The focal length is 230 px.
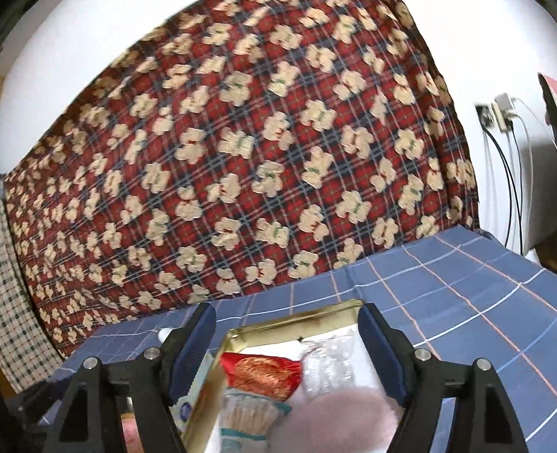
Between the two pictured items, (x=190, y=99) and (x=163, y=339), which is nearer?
(x=163, y=339)

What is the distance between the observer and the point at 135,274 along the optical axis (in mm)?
527

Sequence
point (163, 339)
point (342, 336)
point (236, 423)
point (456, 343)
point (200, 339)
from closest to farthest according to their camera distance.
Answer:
point (200, 339) → point (236, 423) → point (456, 343) → point (342, 336) → point (163, 339)

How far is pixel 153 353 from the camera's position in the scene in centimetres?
6.9

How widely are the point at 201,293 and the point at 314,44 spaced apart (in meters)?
0.66

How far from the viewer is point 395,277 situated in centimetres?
38.3

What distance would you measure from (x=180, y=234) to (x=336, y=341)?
1.314 ft

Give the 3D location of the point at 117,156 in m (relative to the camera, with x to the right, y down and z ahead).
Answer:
(-0.410, -0.186, 0.473)

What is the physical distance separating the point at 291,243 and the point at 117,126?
0.55 metres

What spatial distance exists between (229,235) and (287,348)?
0.937 feet

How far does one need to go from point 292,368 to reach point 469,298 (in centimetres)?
26.4

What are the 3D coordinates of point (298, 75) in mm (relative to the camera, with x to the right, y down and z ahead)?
(41, -330, 429)

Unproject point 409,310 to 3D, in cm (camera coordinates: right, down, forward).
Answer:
(19.0, 11.8, 28.3)

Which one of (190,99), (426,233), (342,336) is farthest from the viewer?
(426,233)

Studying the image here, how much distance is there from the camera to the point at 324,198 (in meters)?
0.49

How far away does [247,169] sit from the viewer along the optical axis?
0.47 m

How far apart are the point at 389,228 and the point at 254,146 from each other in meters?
0.34

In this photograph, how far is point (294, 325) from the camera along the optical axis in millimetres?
302

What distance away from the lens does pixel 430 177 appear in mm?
454

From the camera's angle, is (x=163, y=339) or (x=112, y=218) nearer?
(x=163, y=339)

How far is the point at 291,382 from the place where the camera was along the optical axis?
0.20m

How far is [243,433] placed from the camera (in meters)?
0.13

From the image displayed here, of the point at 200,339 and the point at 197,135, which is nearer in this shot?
the point at 200,339
